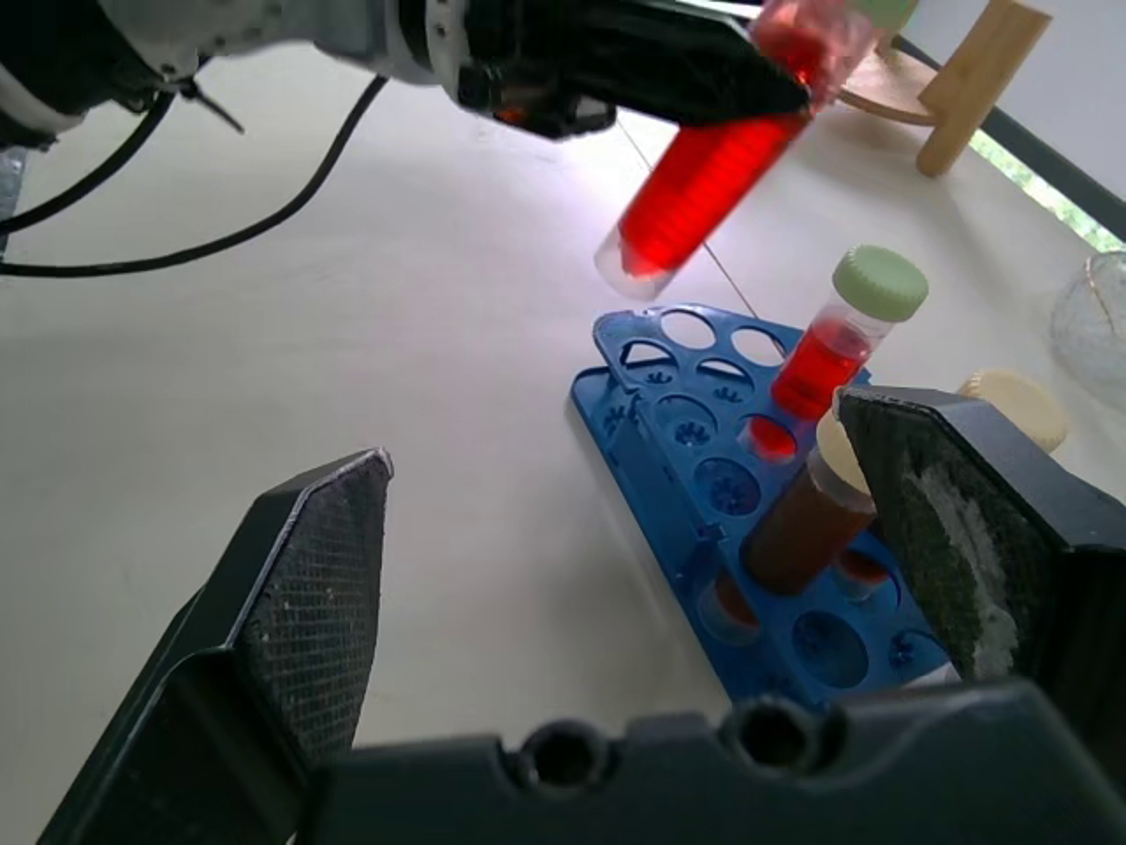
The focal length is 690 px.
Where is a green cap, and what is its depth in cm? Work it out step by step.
Position in the image: (877, 280)
Edge pixels: (841, 260), (918, 306)
Size in the image = sqrt((918 - 841)^2 + (306 - 260)^2) = 90 px
Actual size: about 3.2 cm
Depth = focal length * actual size / size in the image = 690 * 3.2 / 90 = 24.5 cm
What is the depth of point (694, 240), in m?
0.236
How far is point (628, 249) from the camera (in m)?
0.243
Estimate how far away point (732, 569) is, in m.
0.250
